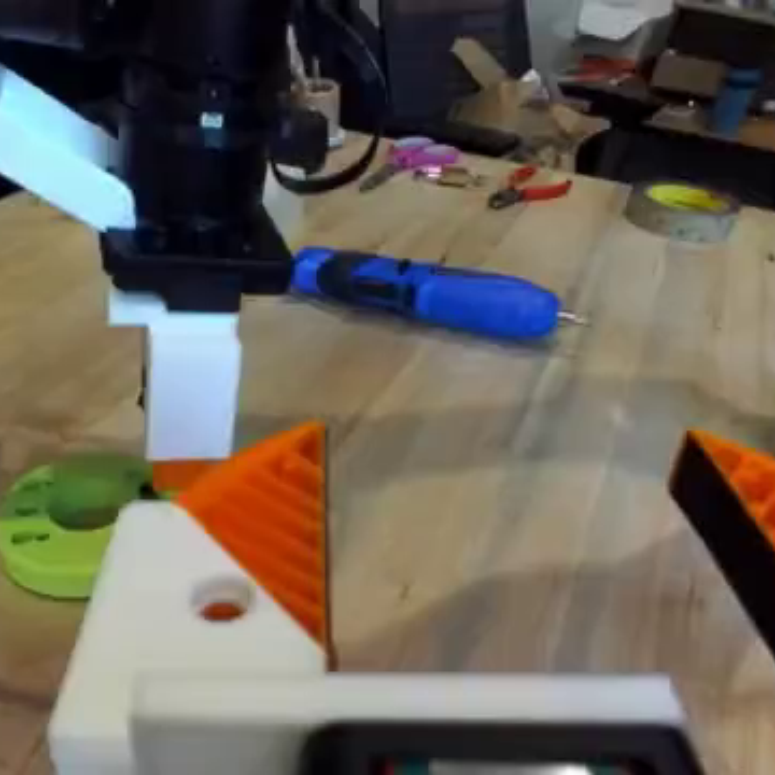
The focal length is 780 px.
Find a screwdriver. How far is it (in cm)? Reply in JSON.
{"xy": [423, 291], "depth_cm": 57.2}
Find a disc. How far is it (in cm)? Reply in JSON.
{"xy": [67, 517], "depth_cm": 39.4}
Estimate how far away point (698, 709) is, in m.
0.328
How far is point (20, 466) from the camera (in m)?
0.434
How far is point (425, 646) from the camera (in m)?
0.347
